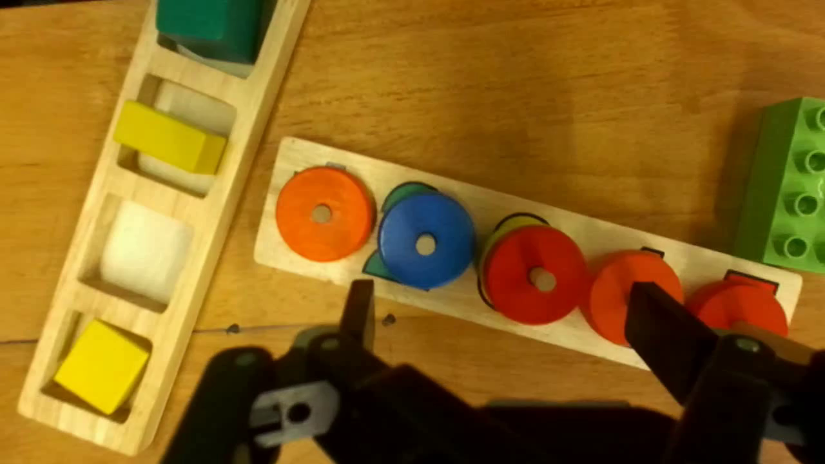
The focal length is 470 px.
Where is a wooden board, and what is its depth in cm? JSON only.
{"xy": [606, 236], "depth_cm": 19.2}
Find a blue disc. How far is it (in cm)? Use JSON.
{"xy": [427, 240], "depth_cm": 17.2}
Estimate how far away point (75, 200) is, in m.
0.205
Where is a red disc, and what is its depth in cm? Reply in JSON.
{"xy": [738, 307], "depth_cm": 17.9}
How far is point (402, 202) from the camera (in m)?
0.172
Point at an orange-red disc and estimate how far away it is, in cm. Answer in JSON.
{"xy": [608, 292], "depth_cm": 17.6}
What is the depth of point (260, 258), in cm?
19.7
